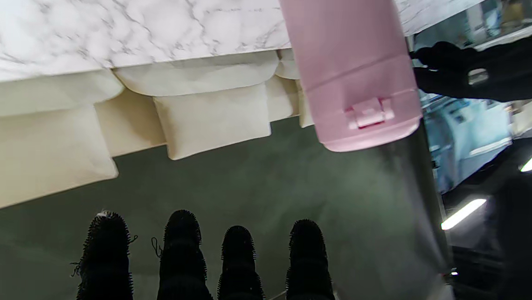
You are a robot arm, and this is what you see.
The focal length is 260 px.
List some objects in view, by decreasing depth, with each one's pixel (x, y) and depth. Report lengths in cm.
- cream cushion: [306, 120]; 80.4 cm
- cream cushion: [287, 67]; 76.0 cm
- cream cushion: [282, 94]; 75.8 cm
- cream cushion: [217, 73]; 63.7 cm
- cream cushion: [193, 124]; 61.9 cm
- cream cushion: [129, 122]; 54.0 cm

